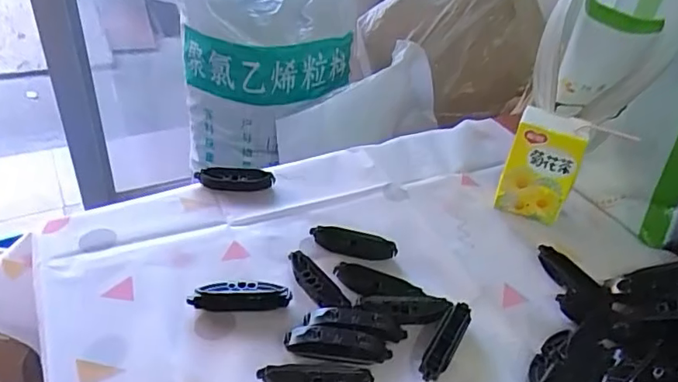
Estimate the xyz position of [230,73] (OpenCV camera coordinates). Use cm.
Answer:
(-19.9, -21.4, 99.1)

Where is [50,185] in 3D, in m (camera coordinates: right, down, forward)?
(-0.777, -0.014, 1.466)

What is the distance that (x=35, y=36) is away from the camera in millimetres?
1960

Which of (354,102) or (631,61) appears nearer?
(631,61)

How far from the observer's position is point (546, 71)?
0.53 meters

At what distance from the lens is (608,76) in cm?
50.3

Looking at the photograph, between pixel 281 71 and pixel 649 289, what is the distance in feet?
2.30

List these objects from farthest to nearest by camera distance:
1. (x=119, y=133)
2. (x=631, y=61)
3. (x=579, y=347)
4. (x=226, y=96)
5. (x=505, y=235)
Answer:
(x=119, y=133), (x=226, y=96), (x=505, y=235), (x=631, y=61), (x=579, y=347)

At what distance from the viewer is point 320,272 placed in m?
0.47

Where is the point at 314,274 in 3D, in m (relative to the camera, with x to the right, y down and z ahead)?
(-0.021, 0.071, 0.465)

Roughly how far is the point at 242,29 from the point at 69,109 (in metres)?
0.44

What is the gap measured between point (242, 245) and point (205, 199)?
0.08 meters

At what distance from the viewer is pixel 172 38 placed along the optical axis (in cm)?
215.3

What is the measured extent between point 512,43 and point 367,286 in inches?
29.33

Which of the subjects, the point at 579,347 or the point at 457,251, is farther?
the point at 457,251

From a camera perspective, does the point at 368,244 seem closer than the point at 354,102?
Yes

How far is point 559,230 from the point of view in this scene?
1.861 ft

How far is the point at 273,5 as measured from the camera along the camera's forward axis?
1.00m

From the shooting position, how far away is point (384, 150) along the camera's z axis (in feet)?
2.08

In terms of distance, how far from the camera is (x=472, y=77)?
3.555ft

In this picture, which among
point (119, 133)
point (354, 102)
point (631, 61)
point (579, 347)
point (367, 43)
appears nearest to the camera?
point (579, 347)

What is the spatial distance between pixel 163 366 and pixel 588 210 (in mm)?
457

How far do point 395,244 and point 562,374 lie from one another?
17.6 cm
